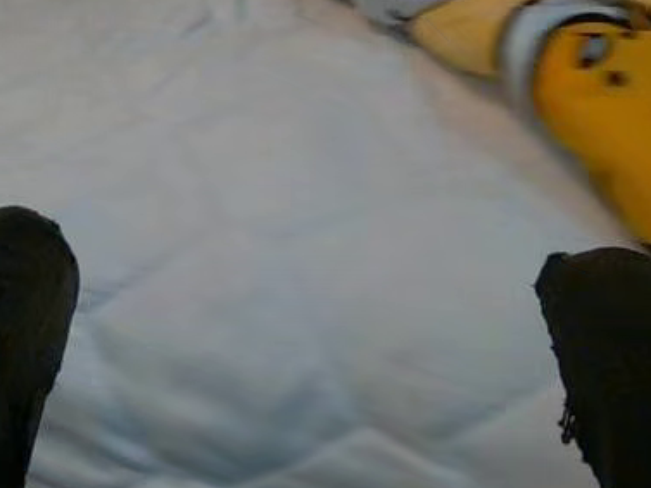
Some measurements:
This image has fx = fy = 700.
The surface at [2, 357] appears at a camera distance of 0.07 meters.
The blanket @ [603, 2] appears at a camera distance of 0.36 meters.
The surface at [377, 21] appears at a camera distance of 0.43 meters.
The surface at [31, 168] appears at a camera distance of 0.40 meters.
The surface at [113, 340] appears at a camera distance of 0.32 meters.
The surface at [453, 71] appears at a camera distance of 0.39 meters.
